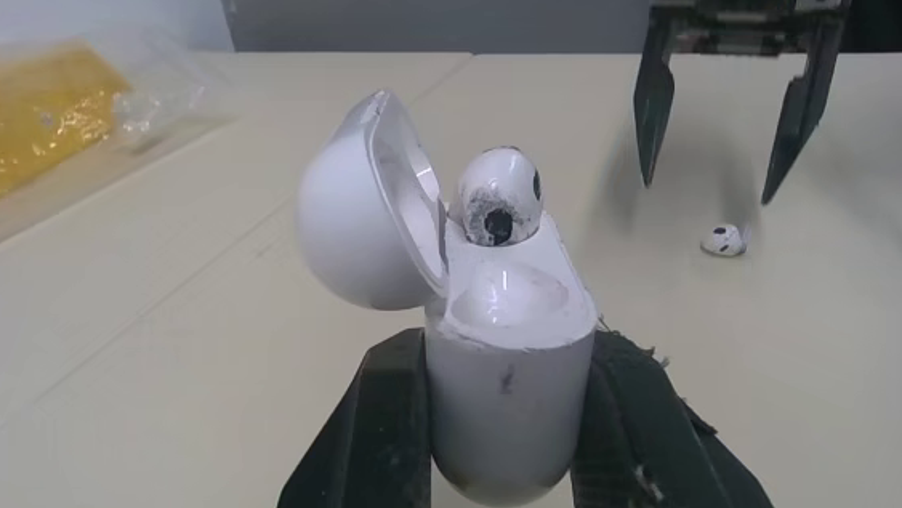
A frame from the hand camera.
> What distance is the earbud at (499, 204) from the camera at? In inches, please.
3.1
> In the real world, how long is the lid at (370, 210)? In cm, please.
2.7
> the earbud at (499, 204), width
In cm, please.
1.1
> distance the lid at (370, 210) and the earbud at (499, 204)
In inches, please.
0.7
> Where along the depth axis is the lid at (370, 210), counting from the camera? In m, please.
0.069
